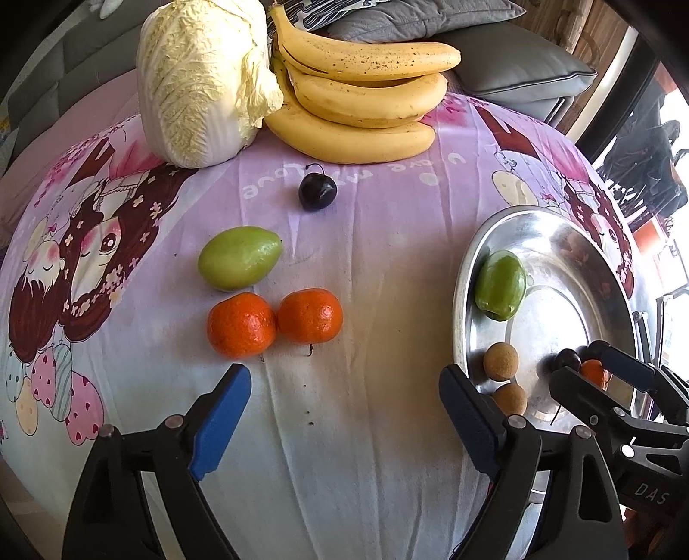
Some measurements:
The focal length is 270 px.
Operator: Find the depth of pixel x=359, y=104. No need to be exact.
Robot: Around 170 mm
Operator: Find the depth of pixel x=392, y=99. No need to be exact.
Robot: Around 173 mm
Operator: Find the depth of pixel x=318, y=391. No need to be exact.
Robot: Around 147 mm
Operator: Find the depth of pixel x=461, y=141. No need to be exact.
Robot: Around 244 mm
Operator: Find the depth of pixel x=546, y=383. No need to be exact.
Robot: Around 155 mm
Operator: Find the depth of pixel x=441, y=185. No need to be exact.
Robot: Around 206 mm
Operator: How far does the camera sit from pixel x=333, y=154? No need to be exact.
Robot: Around 201 mm
